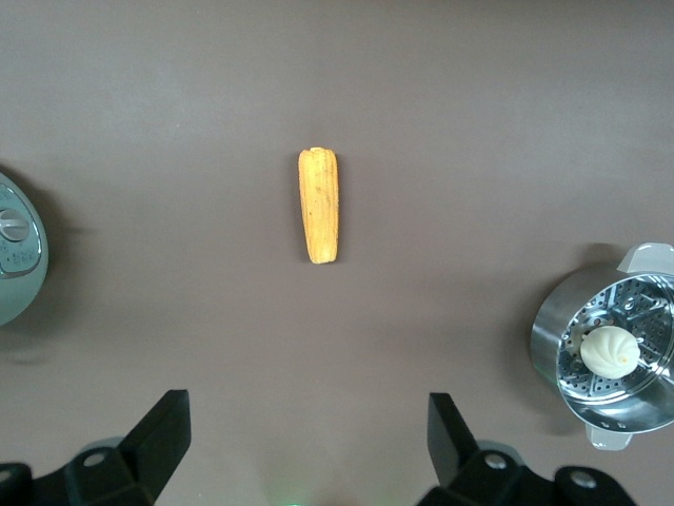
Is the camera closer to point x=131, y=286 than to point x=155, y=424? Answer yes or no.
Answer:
No
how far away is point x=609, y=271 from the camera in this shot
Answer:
Roughly 57.2 cm
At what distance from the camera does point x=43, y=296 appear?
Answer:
Roughly 59.8 cm
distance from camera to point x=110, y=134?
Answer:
Roughly 55.6 cm
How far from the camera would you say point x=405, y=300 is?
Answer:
Roughly 61.2 cm
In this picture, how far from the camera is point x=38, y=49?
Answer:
Roughly 53.2 cm
